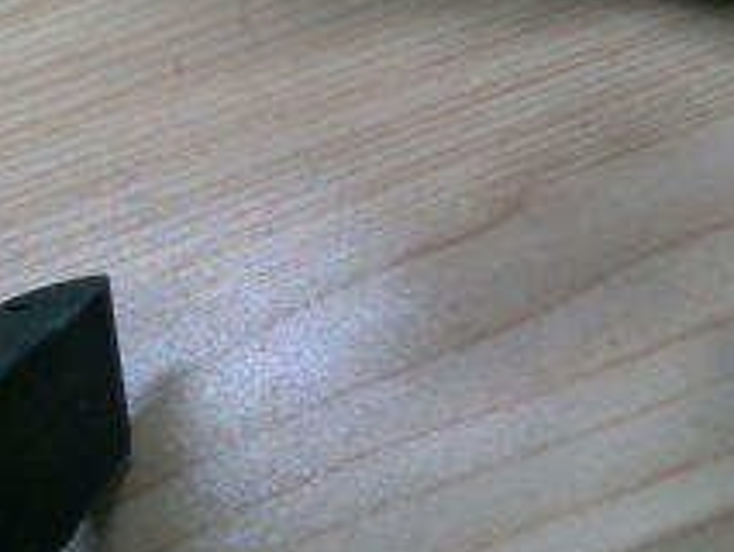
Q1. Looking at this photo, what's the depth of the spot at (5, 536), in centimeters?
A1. 6.8

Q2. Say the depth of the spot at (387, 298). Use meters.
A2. 0.117

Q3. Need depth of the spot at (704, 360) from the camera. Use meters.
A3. 0.110

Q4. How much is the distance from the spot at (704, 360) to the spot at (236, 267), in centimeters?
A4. 7.4

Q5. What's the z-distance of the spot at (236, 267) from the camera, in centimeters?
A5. 12.1

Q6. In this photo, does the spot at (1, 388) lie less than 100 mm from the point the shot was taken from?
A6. yep

